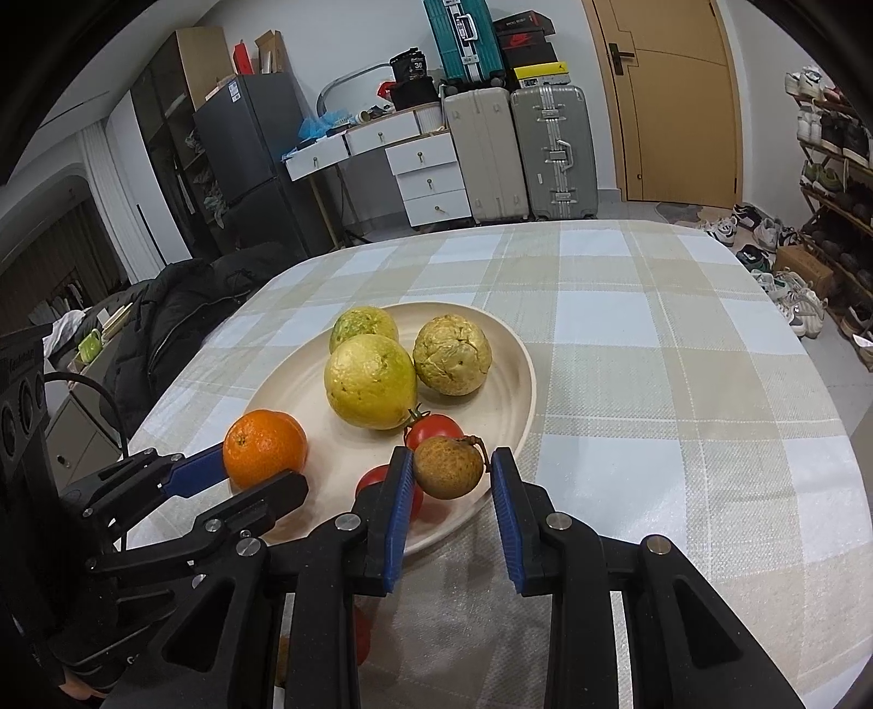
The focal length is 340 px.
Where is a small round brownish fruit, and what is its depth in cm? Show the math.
Location: (447, 466)
Opposite edges: (448, 437), (448, 499)
Size in the image = 499 - 437 = 62 px
Real size: about 2.3 cm
Distance = focal length * real size / size in the image = 340 * 2.3 / 62 = 12.6 cm
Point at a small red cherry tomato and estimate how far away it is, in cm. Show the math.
Location: (431, 424)
Opposite edges: (404, 436), (455, 422)
Size in the image = sqrt((455 - 404)^2 + (436 - 422)^2) = 53 px
Real size: about 2.6 cm
Distance = focal length * real size / size in the image = 340 * 2.6 / 53 = 16.7 cm
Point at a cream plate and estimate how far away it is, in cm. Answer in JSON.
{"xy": [498, 412], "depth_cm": 18.6}
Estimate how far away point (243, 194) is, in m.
1.579
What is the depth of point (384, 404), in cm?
17.1
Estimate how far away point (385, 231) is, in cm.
212.0
